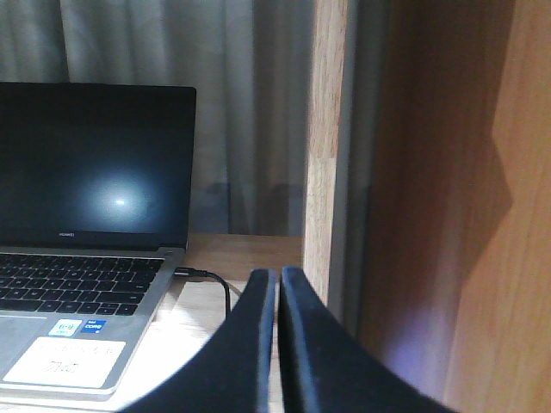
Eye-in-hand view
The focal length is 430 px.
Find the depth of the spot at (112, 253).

53.2 cm

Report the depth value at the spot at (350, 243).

76.3 cm

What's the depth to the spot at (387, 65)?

66.0 cm

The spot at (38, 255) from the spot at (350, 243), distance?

48.6 cm

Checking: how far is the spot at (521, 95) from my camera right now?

32.9 cm

